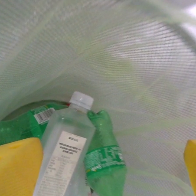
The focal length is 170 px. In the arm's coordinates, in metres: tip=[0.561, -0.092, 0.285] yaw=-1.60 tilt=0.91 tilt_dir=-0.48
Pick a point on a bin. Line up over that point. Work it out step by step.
Bin: at (155, 78)
Where the gripper would land: (62, 144)
Gap right in the image ≈ 0.070 m
Gap up in the image ≈ 0.068 m
Image right, in the arm's axes = (cos(yaw), sin(yaw)) = (cos(-1.60), sin(-1.60)) = (-0.029, -1.000)
Image up, in the arm's axes = (-sin(yaw), cos(yaw)) = (1.000, -0.029)
Move = gap right × image right + gap up × image up = 0.070 × (-0.029, -1.000) + 0.068 × (1.000, -0.029) = (0.066, -0.072) m
Target = tip + move = (0.561, -0.092) + (0.066, -0.072) = (0.627, -0.164) m
Length of the move = √(0.066² + (-0.072)²) = 0.098 m
Lined up to begin with (within 0.02 m)? 0.098 ≥ 0.02, so no
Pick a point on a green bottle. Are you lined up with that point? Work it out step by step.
Green bottle: at (104, 140)
Where the gripper would land: (62, 144)
Gap right in the image ≈ 0.068 m
Gap up in the image ≈ 0.006 m
Image right, in the arm's axes = (cos(yaw), sin(yaw)) = (cos(-1.60), sin(-1.60)) = (-0.029, -1.000)
Image up, in the arm's axes = (-sin(yaw), cos(yaw)) = (1.000, -0.029)
Move = gap right × image right + gap up × image up = 0.068 × (-0.029, -1.000) + 0.006 × (1.000, -0.029) = (0.004, -0.068) m
Target = tip + move = (0.561, -0.092) + (0.004, -0.068) = (0.565, -0.160) m
Length of the move = √(0.004² + (-0.068)²) = 0.068 m
Lined up (within 0.02 m)? 0.068 ≥ 0.02, so no
